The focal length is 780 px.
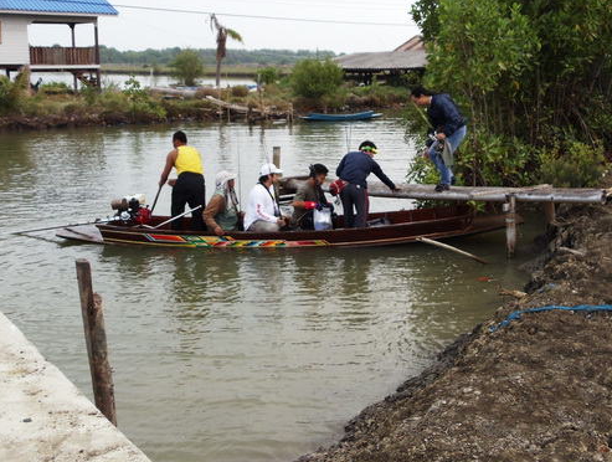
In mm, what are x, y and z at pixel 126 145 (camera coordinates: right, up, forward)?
(-7081, 3355, 30898)

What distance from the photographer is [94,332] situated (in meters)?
6.14

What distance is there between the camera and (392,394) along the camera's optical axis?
25.1ft

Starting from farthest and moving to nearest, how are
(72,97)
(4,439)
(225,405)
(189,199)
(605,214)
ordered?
(72,97)
(189,199)
(605,214)
(225,405)
(4,439)

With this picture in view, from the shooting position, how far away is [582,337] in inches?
260

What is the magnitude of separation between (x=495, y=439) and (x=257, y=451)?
2.53 meters

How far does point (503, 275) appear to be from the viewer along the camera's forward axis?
1203cm

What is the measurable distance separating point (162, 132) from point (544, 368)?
31847 mm

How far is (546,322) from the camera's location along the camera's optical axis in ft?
23.1

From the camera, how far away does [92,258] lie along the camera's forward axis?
14.0m

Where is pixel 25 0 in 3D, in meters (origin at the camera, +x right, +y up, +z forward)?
(-13.73, 11.28, 38.31)

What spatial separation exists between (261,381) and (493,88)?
26.8ft

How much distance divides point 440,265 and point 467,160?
2.47 meters

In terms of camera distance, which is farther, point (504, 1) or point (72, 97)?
point (72, 97)

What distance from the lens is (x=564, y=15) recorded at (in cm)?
1407

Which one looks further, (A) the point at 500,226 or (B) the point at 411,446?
(A) the point at 500,226

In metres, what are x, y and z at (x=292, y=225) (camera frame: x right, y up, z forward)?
(-0.24, 0.10, 13.79)

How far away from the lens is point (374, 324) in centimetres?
1007

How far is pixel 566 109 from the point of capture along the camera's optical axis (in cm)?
1630

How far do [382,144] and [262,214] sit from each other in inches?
706

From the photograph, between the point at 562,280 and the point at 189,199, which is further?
the point at 189,199

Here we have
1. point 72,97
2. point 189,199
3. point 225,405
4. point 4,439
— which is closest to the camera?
point 4,439

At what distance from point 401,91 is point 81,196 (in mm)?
36953
